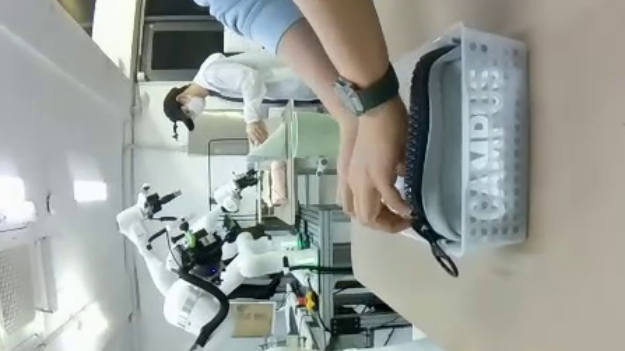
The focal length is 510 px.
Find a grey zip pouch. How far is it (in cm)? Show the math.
Pixel: (443, 150)
Edge pixels: (432, 51), (432, 253)
Apparent span = 253 - 51 = 202 px
Real span ≈ 19.7 cm
Distance from the camera = focal length · real span / apparent span = 510 · 19.7 / 202 = 49.7 cm
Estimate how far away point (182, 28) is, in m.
5.773
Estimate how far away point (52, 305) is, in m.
2.932
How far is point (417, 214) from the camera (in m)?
0.477
